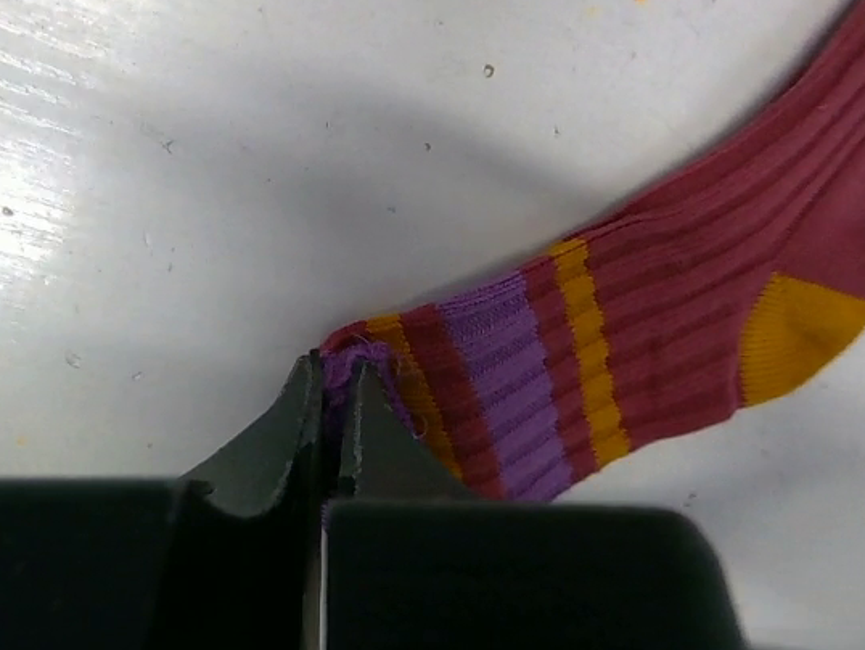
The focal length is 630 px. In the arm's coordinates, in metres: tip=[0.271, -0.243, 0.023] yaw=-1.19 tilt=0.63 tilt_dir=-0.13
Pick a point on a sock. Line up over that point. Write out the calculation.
Sock: at (684, 311)
Going straight down, the gripper lands at: (331, 355)
Offset right in the image ≈ 0.104 m
Offset up in the image ≈ 0.002 m
Image right, in the arm's axes = (cos(yaw), sin(yaw)) = (cos(-1.19), sin(-1.19)) = (0.372, -0.928)
Image up, in the arm's axes = (-sin(yaw), cos(yaw)) = (0.928, 0.372)
Move = offset right * image right + offset up * image up = 0.104 * (0.372, -0.928) + 0.002 * (0.928, 0.372) = (0.041, -0.096) m
New position = tip + move = (0.271, -0.243) + (0.041, -0.096) = (0.312, -0.339) m
Length of the move = sqrt(0.041^2 + (-0.096)^2) = 0.104 m
Lined up to begin with (within 0.02 m)? 0.104 >= 0.02, so no
